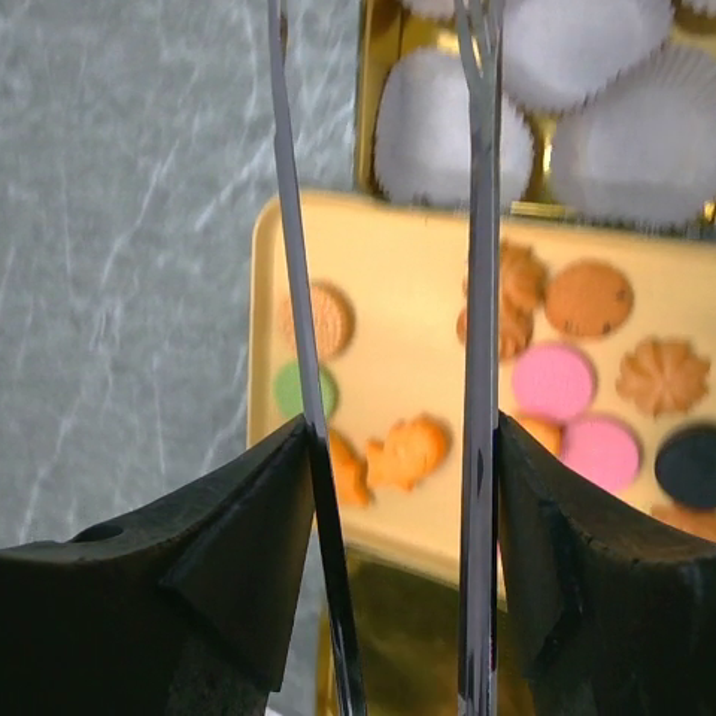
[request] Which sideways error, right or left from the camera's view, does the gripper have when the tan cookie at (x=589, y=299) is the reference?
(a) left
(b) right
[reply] (a) left
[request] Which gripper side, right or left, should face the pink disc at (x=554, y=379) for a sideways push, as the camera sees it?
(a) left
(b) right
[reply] (b) right
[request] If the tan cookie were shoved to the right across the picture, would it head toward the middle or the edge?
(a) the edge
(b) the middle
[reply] (a) the edge
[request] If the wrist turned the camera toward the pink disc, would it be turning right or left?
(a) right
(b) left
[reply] (a) right
